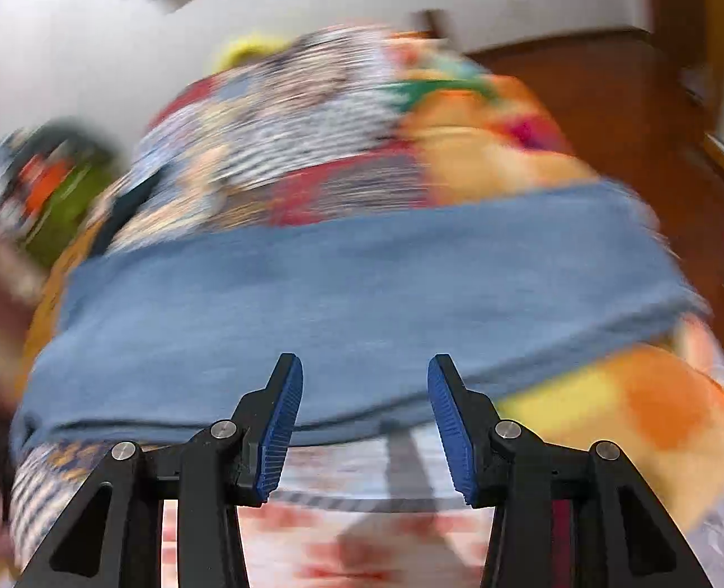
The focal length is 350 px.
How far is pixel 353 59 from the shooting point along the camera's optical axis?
15.88 inches

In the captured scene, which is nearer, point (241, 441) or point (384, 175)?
point (241, 441)

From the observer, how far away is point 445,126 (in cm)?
31.0

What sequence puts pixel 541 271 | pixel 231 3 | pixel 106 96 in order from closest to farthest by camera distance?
pixel 541 271, pixel 231 3, pixel 106 96

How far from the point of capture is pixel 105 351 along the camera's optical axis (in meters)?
0.23

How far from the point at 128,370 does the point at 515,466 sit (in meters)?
0.26

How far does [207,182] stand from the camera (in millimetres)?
366

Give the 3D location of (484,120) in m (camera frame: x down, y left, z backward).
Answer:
(-0.168, -0.120, -0.291)

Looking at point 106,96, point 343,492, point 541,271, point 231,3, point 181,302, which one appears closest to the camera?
point 343,492

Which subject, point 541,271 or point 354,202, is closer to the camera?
point 541,271

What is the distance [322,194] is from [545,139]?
0.23m

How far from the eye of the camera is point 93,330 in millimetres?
250

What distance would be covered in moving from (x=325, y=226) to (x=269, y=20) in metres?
1.40

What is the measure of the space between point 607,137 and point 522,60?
0.70 m

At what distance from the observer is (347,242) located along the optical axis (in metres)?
0.24

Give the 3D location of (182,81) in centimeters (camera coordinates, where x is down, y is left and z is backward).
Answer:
(-95.2, 81.7, -119.3)

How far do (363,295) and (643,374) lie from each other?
0.18 meters

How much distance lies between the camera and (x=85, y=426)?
0.607 ft

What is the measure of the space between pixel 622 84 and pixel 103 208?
201.7cm

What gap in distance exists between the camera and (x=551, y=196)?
21.4cm

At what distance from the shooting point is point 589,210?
20.2 centimetres

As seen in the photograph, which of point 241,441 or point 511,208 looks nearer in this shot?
point 241,441

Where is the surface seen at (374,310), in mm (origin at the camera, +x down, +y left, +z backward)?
(10, -7, -210)
